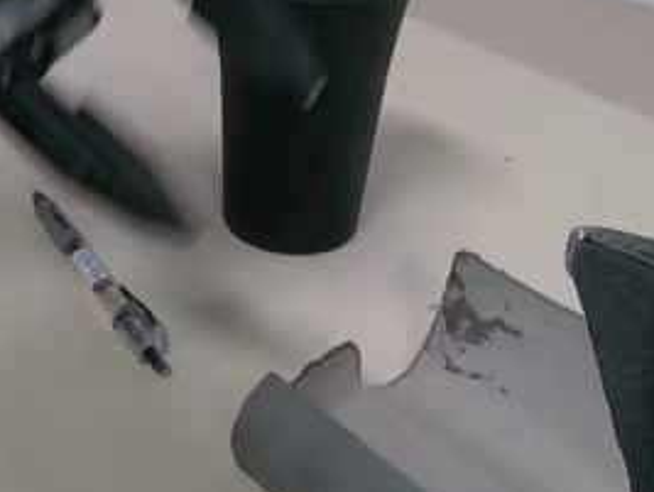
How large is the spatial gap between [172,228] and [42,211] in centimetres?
15.7

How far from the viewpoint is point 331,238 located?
16.26 inches

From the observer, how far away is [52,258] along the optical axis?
0.39m

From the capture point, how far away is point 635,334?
96 millimetres

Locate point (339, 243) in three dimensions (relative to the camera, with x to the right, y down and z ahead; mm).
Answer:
(4, -1, 419)

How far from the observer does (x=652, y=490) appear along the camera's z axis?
0.305 feet

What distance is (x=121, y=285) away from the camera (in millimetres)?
373

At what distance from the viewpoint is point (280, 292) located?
0.39 metres

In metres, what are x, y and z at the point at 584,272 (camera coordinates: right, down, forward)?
(0.026, 0.003, 0.106)

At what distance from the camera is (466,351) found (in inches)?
13.64

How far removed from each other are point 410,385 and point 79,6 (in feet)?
0.56

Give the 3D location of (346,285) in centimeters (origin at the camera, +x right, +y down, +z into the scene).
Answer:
(0.7, 1.6, 39.5)

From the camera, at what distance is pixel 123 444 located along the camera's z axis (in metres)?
0.30

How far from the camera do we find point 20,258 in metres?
0.39
